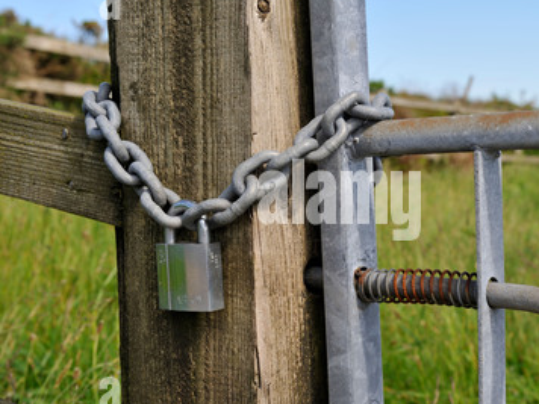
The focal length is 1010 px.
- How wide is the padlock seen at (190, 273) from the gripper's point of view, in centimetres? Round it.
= 5
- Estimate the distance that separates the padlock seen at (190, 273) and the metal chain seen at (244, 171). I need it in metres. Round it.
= 0.10
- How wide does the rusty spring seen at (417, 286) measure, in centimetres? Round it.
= 3
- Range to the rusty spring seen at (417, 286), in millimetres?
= 812
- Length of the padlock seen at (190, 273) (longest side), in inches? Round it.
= 3
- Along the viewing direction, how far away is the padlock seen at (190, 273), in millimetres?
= 824
